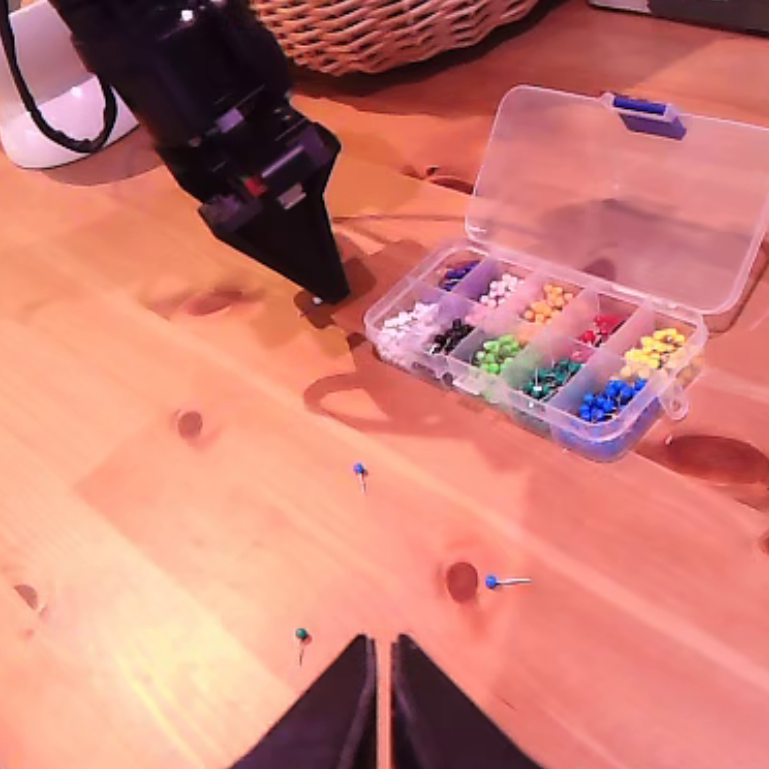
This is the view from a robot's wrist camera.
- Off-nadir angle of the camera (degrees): 48
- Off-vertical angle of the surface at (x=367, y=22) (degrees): 2
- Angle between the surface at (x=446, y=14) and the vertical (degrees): 11
